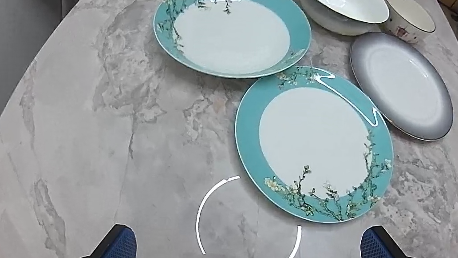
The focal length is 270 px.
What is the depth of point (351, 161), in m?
0.302
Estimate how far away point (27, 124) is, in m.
0.257
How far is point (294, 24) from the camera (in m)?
0.366
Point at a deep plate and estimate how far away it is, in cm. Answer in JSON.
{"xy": [398, 78], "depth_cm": 38.7}
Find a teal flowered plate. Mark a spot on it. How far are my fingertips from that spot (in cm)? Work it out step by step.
Where the fingertips would meet: pixel (248, 222), depth ≈ 13.1 cm
Teal flowered plate: pixel (314, 145), depth ≈ 30.3 cm
Ahead = object depth − fingertip depth = 30.3 − 13.1 = 17.2 cm
Right of the fingertips ≈ 7.4 cm
Down from the fingertips ≈ -4.1 cm
Straight-line distance = √(ahead² + right² + down²) = √(17.2² + 7.4² + (-4.1)²) = 19.2 cm
